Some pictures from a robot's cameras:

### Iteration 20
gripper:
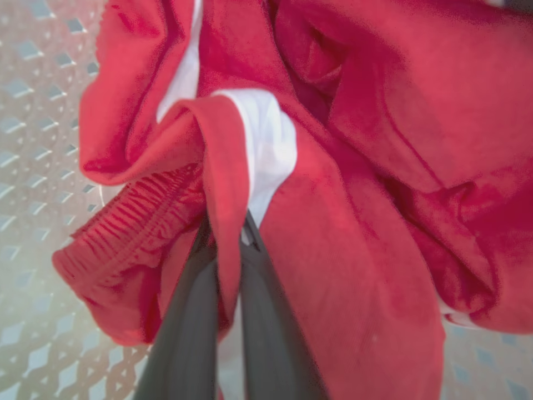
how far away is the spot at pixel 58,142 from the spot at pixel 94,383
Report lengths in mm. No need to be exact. 107 mm
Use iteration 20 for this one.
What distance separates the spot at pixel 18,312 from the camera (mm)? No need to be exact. 94 mm

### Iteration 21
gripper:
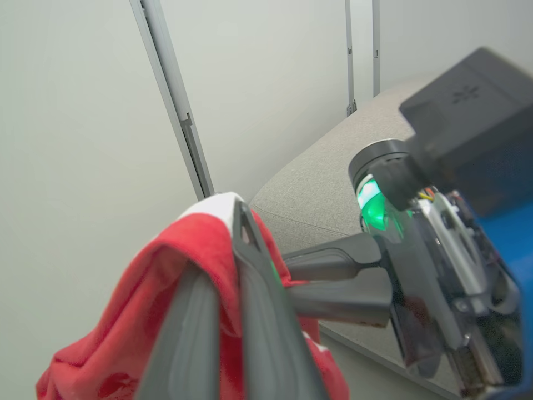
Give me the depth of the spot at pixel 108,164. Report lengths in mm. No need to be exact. 559 mm
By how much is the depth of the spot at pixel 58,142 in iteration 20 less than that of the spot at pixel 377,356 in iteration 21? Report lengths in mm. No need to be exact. 377 mm
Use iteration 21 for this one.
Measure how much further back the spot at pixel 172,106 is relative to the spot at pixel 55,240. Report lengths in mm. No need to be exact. 172 mm
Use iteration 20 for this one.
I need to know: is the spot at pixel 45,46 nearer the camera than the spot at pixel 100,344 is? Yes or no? yes
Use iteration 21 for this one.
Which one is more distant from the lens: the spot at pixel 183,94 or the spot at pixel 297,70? the spot at pixel 297,70
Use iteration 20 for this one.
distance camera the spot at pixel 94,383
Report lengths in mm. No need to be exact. 101 mm
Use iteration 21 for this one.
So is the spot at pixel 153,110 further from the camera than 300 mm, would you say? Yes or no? yes
